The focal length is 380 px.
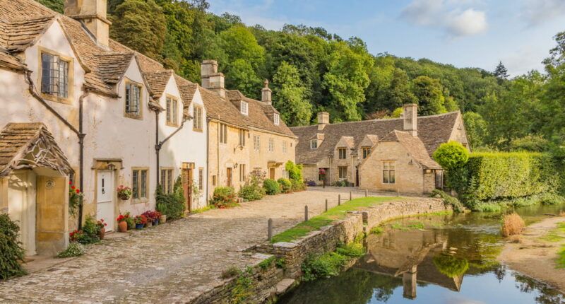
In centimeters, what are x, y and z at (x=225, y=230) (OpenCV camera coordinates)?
(-228, 313, 1505)

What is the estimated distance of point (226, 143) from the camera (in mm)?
24922

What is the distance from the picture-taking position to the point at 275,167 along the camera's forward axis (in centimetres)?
3472

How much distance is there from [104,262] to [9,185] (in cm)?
313

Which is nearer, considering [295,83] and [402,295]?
[402,295]

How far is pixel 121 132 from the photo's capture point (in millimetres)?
14430

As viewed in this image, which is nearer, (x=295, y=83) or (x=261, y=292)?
(x=261, y=292)

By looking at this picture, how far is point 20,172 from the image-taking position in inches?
391

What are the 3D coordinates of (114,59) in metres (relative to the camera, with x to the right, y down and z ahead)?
(-6.66, -3.64, 14.82)

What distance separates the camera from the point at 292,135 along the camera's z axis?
127 feet

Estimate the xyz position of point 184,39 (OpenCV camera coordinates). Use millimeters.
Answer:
(-15713, -18096, 60250)

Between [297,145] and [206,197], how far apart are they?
90.3 feet

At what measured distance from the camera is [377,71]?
70500 millimetres

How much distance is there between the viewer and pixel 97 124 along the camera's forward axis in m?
13.1

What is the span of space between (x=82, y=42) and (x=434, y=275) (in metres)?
16.6

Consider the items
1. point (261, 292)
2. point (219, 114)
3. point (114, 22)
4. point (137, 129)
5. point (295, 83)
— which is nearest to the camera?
point (261, 292)

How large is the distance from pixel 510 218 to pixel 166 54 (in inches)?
1871

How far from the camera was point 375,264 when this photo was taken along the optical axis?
15375mm

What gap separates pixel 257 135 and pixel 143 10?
29.0 m

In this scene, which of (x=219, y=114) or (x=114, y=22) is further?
(x=114, y=22)

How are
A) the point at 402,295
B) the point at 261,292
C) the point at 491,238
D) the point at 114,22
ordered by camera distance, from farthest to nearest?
the point at 114,22
the point at 491,238
the point at 402,295
the point at 261,292

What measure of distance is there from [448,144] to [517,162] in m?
7.63

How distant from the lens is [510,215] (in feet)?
74.4
